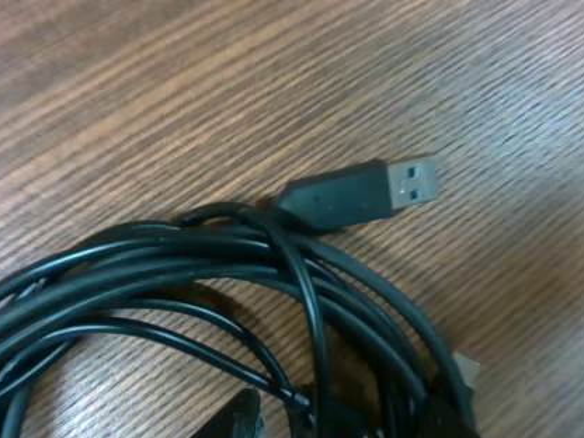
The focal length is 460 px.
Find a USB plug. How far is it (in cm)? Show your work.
Position in the image: (360, 194)
Opposite edges: (350, 165), (364, 223)
Apparent span = sqrt((364 - 350)^2 + (223 - 165)^2) = 60 px
True span ≈ 1.5 cm
Depth = focal length * true span / apparent span = 460 * 1.5 / 60 = 11.5 cm
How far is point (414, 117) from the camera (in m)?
0.129
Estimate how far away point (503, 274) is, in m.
0.133
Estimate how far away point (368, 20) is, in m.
0.127
